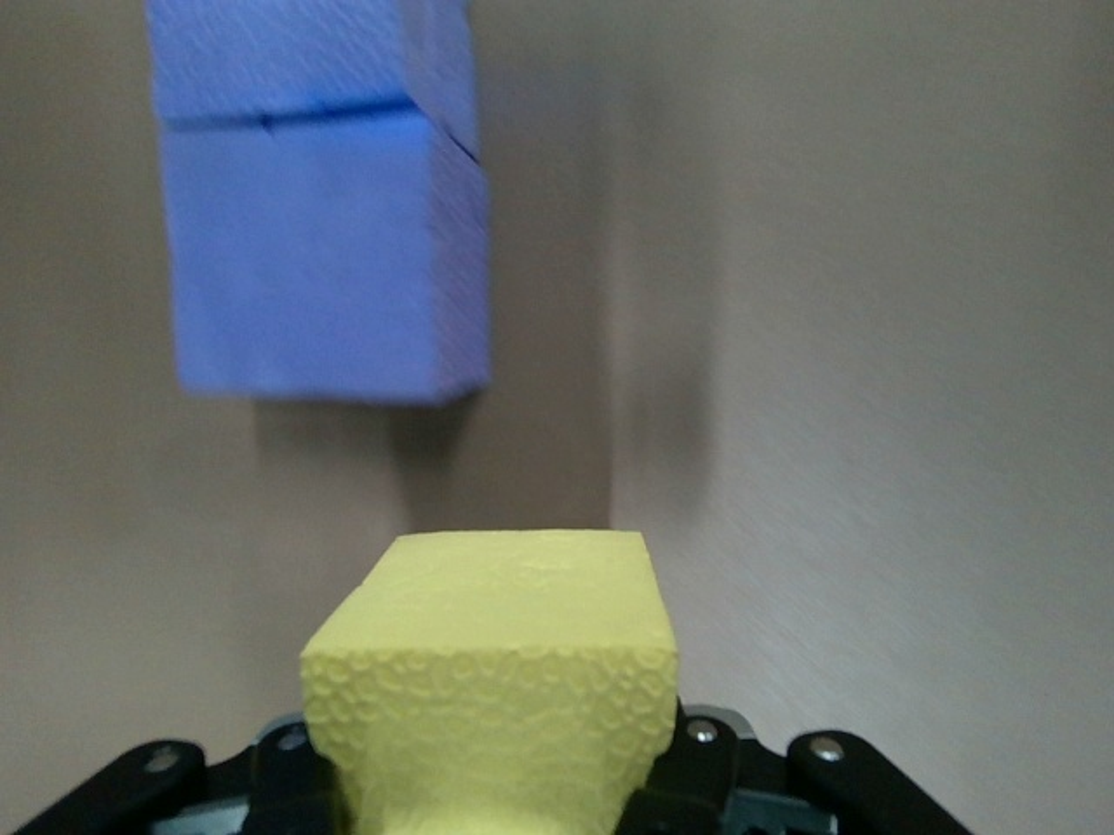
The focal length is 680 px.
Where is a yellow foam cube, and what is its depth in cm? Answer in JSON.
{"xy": [489, 688], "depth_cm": 10.4}
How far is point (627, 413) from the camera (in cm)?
19.9
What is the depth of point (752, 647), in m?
0.204
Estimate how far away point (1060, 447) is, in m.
0.185
